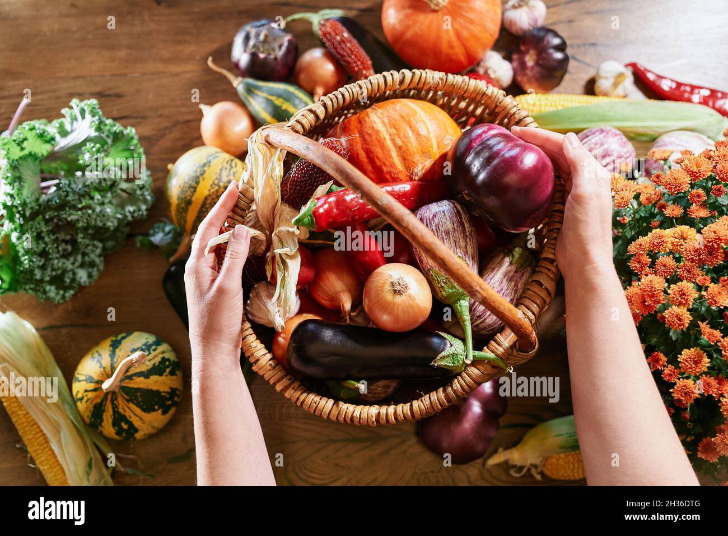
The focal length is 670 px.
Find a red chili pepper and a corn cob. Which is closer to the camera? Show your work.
Red chili pepper: pixel (359, 210), depth ≈ 71.3 cm
Corn cob: pixel (557, 101), depth ≈ 88.5 cm
Comparison: 71.3 < 88.5
Answer: red chili pepper
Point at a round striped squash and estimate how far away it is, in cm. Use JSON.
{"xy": [398, 141], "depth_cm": 74.0}
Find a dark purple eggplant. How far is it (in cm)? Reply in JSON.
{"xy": [373, 353], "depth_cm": 69.9}
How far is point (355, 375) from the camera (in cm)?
70.6
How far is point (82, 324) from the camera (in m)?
0.915
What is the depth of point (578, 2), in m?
0.933
